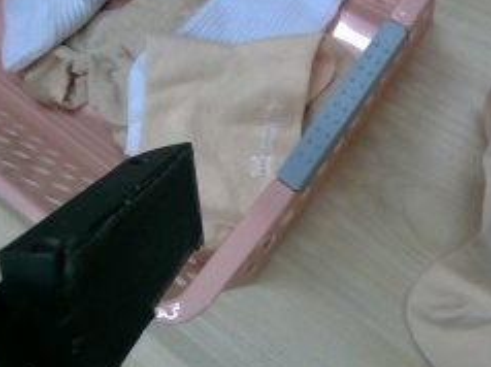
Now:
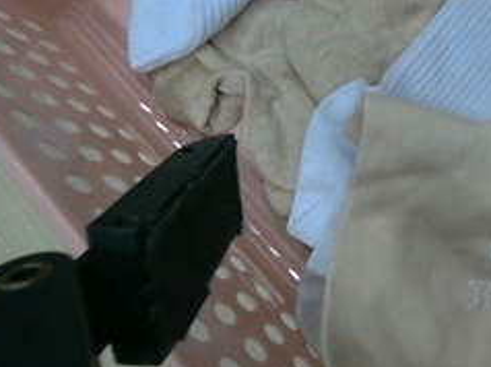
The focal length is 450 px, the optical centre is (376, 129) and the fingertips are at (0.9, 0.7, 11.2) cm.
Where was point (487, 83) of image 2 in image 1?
[255, 30]
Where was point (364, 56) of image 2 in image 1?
[167, 27]
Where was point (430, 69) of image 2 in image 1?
[211, 26]
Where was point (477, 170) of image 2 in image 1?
[236, 73]
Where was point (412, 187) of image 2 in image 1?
[191, 90]
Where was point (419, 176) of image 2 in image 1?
[195, 82]
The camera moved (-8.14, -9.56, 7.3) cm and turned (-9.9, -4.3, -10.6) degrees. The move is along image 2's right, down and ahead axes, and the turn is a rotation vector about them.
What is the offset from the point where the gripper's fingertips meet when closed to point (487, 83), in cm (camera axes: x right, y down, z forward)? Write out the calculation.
Match in image 1: (255, 30)
Lens distortion: small
Without the rotation = (255, 30) rotated by (9.9, 4.3, 10.6) degrees = (313, -72)
Shift in x = 313 - 487 = -174 px
Pixels from centre = 313 - 376 = -63 px
Depth = (focal length * move right - pixels from centre * move ahead) / shift = (450 * (-8.14) - (-63) * 7.3) / (-174) = (-3663 - (-459.9)) / (-174) = -3203.1 / (-174) = 18.4 cm
Right of the camera = (x - centre x) * depth / focal length = (487 - 376) * 18.4 / 450 = 4.5 cm
Down from the camera = (y - centre y) * depth / focal length = (83 - 129) * 18.4 / 450 = -1.9 cm
Offset = (right, down, depth) - fingertips = (4.5, -1.9, 18.4) - (0.9, 0.7, 11.2) = (3.6, -2.6, 7.2) cm
Would closing now pinch that exact spot? no
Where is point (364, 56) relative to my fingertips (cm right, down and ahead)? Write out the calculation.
Match in image 1: (167, 27)
Lens distortion: small
Without the rotation = (167, 27) rotated by (9.9, 4.3, 10.6) degrees = (225, -90)
Shift in y = -90 - 56 = -146 px
Pixels from centre = -90 - 129 = -219 px
Depth = (focal length * move down - pixels from centre * move ahead) / shift = (450 * (-9.56) - (-219) * 7.3) / (-146) = (-4302 - (-1598.7)) / (-146) = -2703.3 / (-146) = 18.5 cm
Right of the camera = (x - centre x) * depth / focal length = (364 - 376) * 18.5 / 450 = -0.5 cm
Down from the camera = (y - centre y) * depth / focal length = (56 - 129) * 18.5 / 450 = -3.0 cm
Offset = (right, down, depth) - fingertips = (-0.5, -3.0, 18.5) - (0.9, 0.7, 11.2) = (-1.4, -3.7, 7.3) cm
Would closing now pinch that exact spot? no
